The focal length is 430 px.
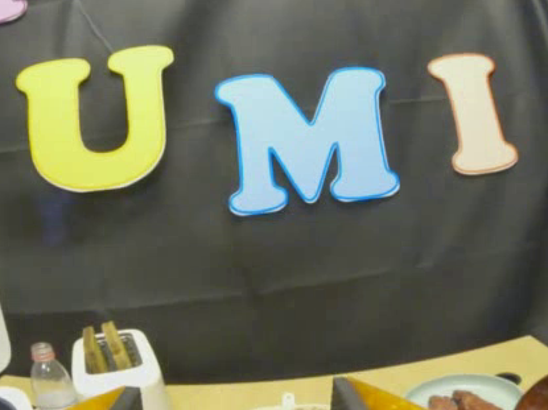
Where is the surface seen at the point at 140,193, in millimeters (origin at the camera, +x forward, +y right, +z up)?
(865, -284, 29)

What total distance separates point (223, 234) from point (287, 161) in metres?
0.221

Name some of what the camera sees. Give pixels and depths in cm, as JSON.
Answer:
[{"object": "white chopstick holder", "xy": [139, 377], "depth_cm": 55.7}]

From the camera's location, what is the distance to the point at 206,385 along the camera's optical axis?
2.762 ft

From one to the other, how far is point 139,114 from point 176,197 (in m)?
0.222

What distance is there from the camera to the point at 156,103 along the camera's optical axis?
2.825ft

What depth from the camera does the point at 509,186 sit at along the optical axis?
924 millimetres

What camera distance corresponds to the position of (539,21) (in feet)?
2.987

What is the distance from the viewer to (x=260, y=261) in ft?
2.943

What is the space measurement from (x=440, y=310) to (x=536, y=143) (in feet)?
1.776

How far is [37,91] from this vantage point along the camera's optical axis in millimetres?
820

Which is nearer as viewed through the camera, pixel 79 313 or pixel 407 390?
pixel 407 390

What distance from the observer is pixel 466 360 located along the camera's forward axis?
801 mm

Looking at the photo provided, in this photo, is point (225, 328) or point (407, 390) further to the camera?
point (225, 328)

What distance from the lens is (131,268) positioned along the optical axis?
866 mm

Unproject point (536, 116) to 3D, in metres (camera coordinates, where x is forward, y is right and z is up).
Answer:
(0.932, 0.697, 0.257)

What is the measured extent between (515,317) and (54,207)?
45.99 inches
